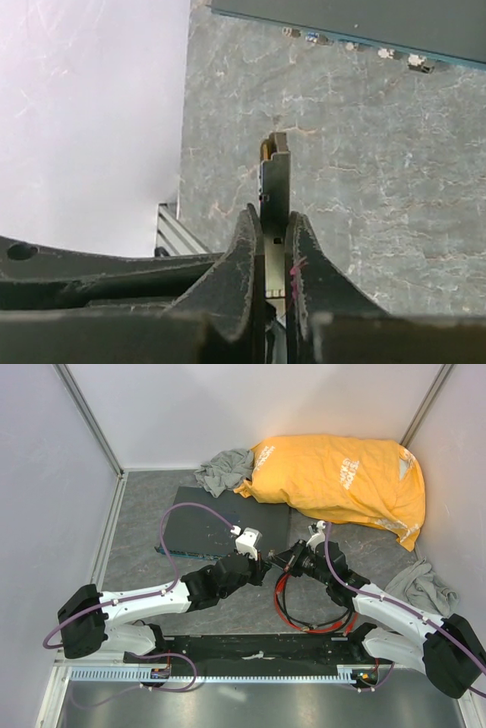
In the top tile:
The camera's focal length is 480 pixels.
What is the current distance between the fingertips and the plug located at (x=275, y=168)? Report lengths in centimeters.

about 2.6 centimeters

